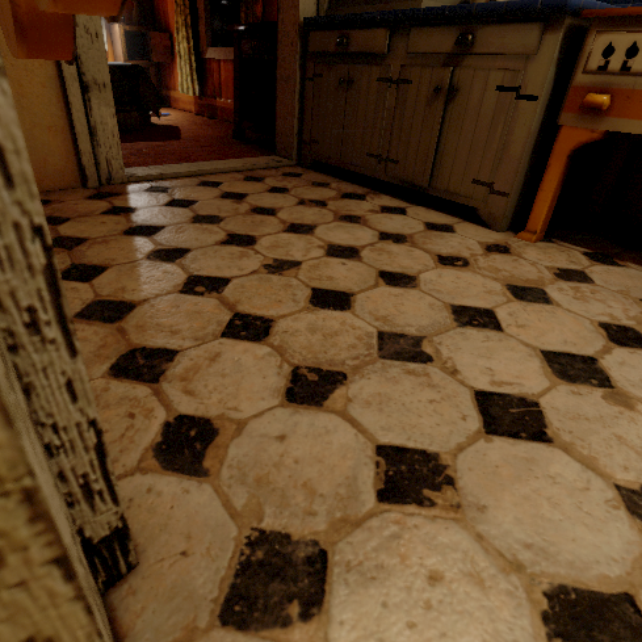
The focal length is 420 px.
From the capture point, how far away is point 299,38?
2.47 meters

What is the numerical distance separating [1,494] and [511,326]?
1.19m

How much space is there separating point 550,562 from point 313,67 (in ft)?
8.61

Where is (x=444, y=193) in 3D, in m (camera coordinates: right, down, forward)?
(0.57, -0.60, 2.03)

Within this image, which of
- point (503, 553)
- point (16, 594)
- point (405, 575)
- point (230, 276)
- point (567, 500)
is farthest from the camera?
point (230, 276)

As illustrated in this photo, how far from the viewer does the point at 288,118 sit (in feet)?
8.96

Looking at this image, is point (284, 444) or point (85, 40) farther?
point (85, 40)

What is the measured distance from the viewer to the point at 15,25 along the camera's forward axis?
0.67 metres

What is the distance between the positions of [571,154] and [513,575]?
157cm

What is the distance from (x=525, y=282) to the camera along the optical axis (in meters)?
1.44

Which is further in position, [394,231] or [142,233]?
[394,231]

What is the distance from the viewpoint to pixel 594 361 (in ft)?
3.50

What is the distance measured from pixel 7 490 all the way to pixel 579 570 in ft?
2.32

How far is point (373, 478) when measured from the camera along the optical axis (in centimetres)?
71

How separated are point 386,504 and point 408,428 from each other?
7.1 inches

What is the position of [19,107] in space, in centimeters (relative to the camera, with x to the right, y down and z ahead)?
(-135, -95, 178)

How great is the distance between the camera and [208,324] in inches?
42.1

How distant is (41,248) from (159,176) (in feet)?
7.35

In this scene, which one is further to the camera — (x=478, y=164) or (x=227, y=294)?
(x=478, y=164)

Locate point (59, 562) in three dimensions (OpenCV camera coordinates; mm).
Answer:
(-175, 161, 268)

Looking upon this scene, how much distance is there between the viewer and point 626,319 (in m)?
1.27

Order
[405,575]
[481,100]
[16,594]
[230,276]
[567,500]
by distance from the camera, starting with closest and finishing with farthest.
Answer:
1. [16,594]
2. [405,575]
3. [567,500]
4. [230,276]
5. [481,100]

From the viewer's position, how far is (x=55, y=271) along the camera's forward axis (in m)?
0.32
